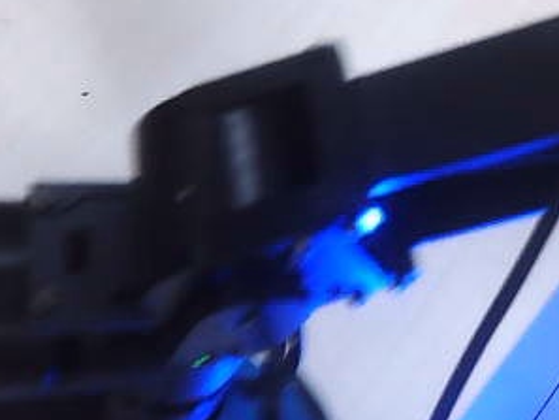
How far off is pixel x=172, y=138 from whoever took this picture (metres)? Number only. 0.216
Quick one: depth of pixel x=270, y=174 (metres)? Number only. 0.200
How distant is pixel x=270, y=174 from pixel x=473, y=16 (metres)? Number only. 0.409
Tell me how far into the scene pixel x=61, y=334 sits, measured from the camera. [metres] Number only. 0.242
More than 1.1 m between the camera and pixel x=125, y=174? no
